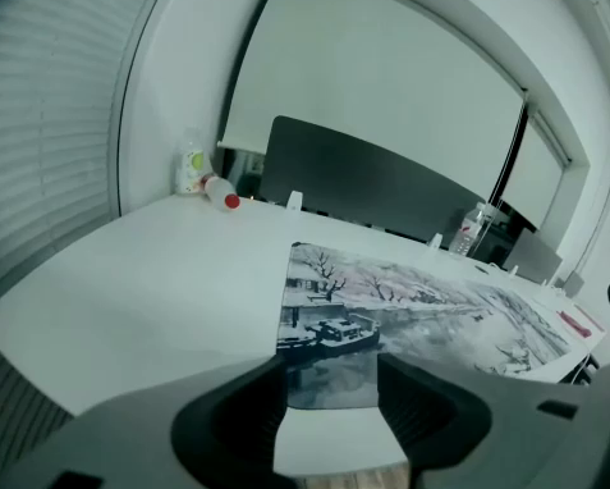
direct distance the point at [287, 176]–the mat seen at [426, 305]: 48.2 centimetres.
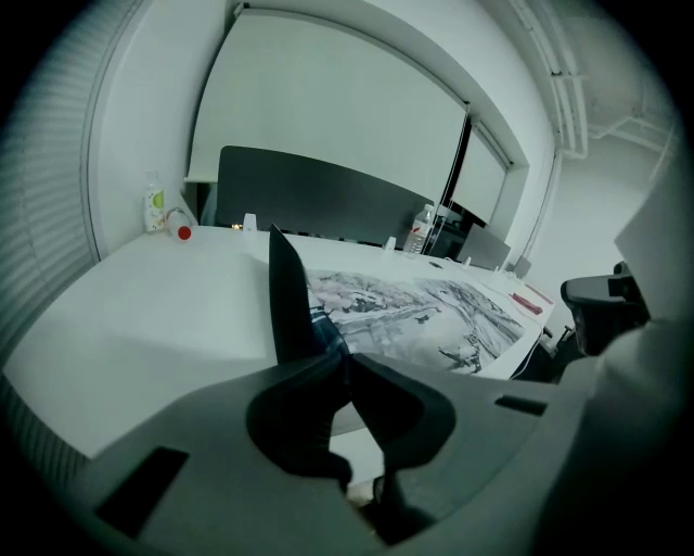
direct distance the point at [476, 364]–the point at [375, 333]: 18.7 centimetres.
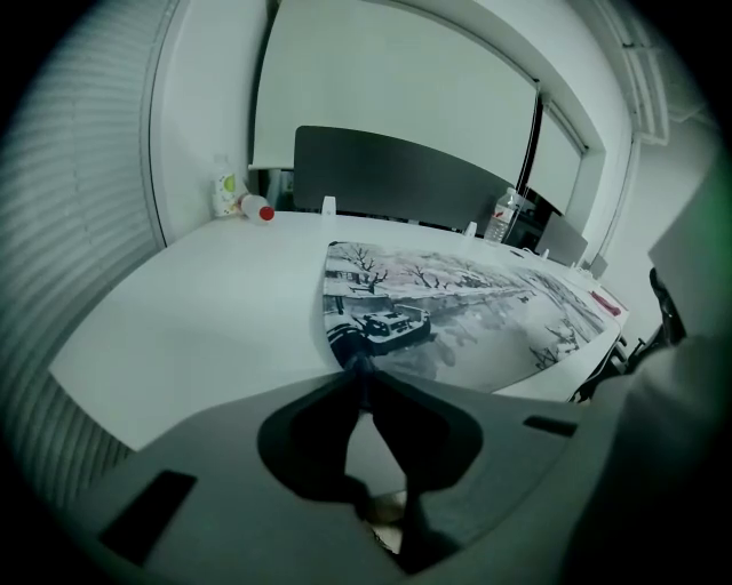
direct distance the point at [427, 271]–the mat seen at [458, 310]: 9.6 centimetres.
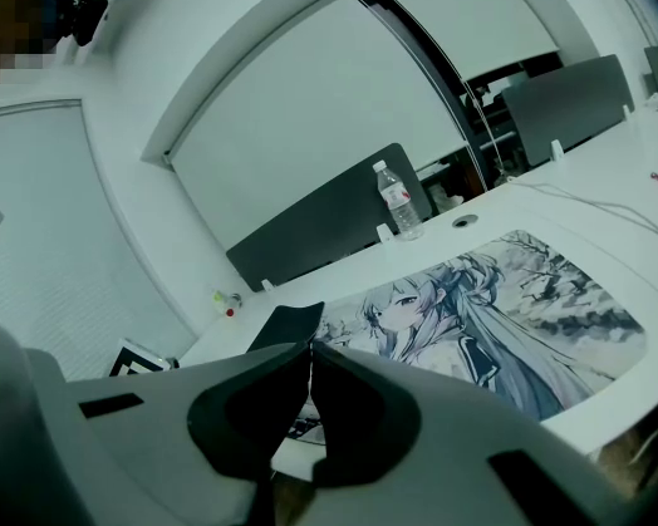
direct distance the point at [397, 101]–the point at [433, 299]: 69.4 centimetres.
